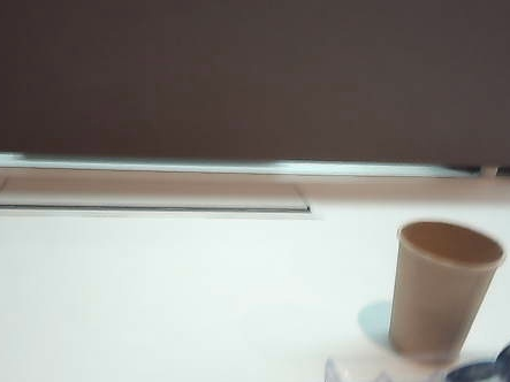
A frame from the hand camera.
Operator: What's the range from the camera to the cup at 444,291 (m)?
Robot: ~0.356 m
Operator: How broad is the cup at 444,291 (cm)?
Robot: ~6.1 cm
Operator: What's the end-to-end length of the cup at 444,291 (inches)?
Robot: ~4.3 in
